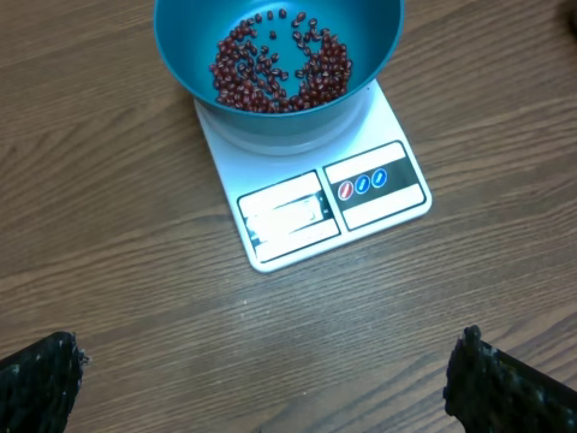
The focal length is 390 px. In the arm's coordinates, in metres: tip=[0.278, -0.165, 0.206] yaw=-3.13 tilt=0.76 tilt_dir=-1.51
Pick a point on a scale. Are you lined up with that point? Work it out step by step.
Scale: pixel (321, 190)
Going straight down, the gripper lands at: (280, 345)
Gap right in the picture ≈ 0.032 m
Gap up in the picture ≈ 0.117 m
Picture right, in the arm's axes = (cos(yaw), sin(yaw)) = (cos(-3.13), sin(-3.13)) = (-1.000, -0.012)
Picture up, in the arm's axes = (-sin(yaw), cos(yaw)) = (0.012, -1.000)
Move = gap right · picture right + gap up · picture up = 0.032 · (-1.000, -0.012) + 0.117 · (0.012, -1.000) = (-0.031, -0.117) m
Goal = tip + move = (0.278, -0.165) + (-0.031, -0.117) = (0.247, -0.282) m
Length of the move = √((-0.031)² + (-0.117)²) = 0.121 m
Lined up (within 0.02 m)? 0.121 ≥ 0.02, so no
